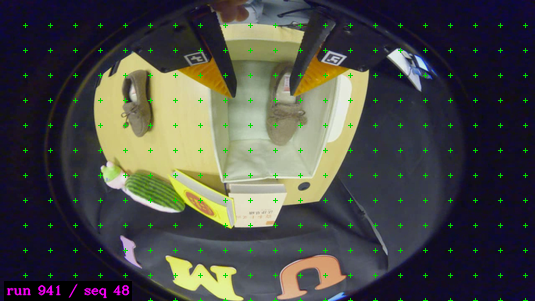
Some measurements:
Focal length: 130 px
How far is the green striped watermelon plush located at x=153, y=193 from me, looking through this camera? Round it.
~0.34 metres
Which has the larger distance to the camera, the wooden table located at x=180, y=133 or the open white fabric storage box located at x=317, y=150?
the wooden table
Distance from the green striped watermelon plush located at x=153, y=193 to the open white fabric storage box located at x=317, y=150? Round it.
~0.54 metres
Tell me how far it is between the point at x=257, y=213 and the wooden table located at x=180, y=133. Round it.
~0.38 metres
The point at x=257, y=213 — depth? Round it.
~0.41 metres
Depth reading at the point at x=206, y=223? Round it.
~0.51 metres
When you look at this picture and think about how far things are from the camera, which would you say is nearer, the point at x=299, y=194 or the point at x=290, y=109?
the point at x=290, y=109
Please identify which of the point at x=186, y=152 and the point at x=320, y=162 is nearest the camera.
the point at x=186, y=152
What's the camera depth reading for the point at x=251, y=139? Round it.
~0.37 metres
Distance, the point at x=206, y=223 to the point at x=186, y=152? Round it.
~0.42 metres
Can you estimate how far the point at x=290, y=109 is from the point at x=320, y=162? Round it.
~0.30 metres
